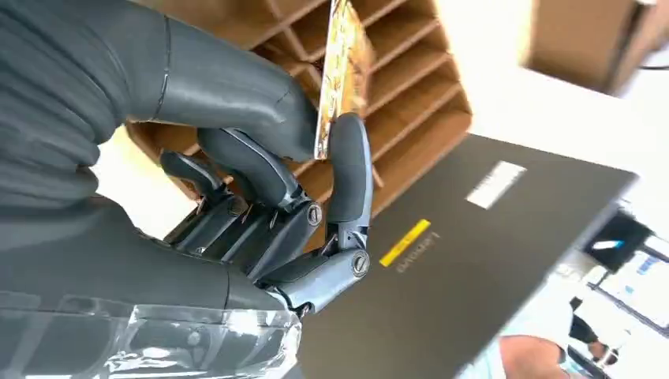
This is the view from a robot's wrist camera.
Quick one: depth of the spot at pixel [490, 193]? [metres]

Estimated at 0.375 metres.

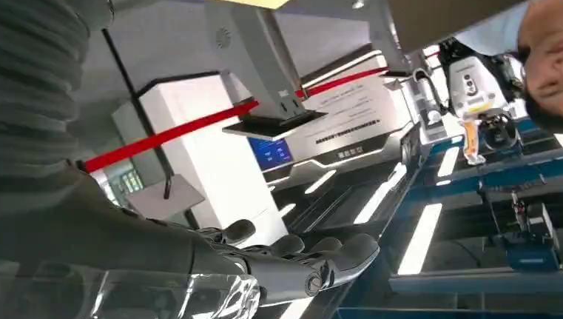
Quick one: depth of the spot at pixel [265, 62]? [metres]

Estimated at 1.468 metres.

